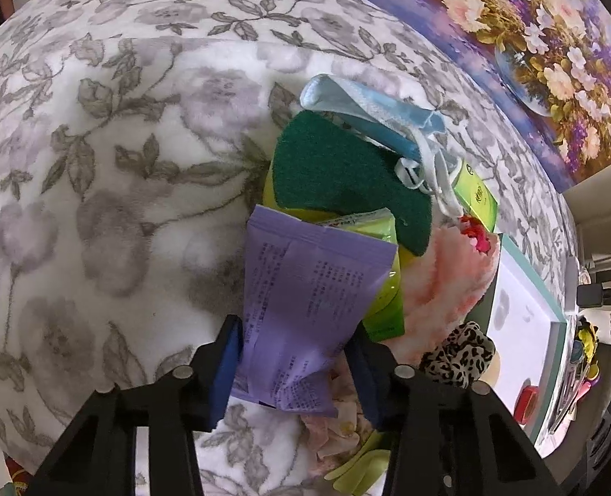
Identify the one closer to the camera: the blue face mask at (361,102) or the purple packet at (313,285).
purple packet

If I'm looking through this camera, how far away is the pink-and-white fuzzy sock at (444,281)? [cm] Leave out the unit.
14.8

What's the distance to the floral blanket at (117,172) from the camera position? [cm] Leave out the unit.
12.6

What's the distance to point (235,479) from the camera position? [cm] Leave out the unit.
11.6

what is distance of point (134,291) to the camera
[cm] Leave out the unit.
12.1

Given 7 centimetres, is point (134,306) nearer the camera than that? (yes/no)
no

